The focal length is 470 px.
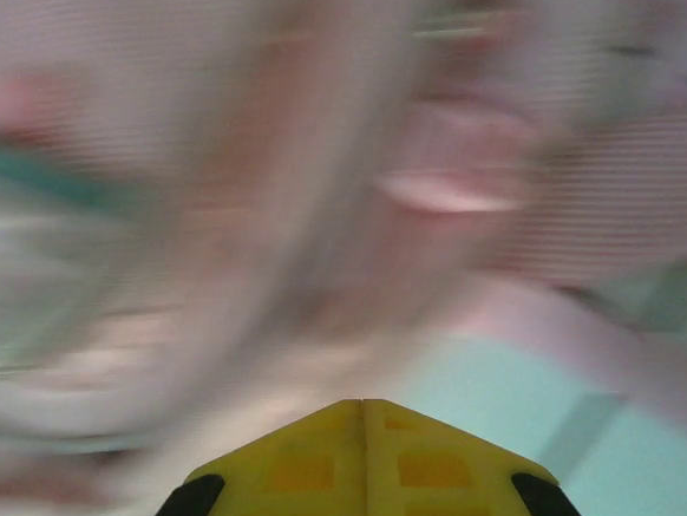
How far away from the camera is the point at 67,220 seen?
182 millimetres

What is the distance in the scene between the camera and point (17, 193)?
18.3cm

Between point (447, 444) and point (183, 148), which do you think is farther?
point (183, 148)

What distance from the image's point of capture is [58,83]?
180 millimetres

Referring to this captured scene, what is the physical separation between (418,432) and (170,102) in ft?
0.502

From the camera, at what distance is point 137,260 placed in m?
0.185

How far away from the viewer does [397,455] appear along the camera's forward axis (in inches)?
2.73

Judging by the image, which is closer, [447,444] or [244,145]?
[447,444]

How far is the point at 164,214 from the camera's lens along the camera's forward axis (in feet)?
0.594

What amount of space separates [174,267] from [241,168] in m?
0.048

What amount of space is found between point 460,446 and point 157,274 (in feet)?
0.488

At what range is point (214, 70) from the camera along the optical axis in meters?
0.172

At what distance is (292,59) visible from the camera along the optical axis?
16.9 cm

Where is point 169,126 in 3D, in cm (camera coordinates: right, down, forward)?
(-6.5, -4.9, 17.6)

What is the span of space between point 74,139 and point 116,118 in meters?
0.019

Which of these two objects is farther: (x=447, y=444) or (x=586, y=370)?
(x=586, y=370)

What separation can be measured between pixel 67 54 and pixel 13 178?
53 millimetres

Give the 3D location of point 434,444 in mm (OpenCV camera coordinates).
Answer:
(14, 28, 71)

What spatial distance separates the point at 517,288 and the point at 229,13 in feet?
0.487

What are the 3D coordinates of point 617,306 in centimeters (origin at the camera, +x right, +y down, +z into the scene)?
(10.1, 1.8, 16.8)

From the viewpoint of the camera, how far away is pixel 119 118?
0.583 feet
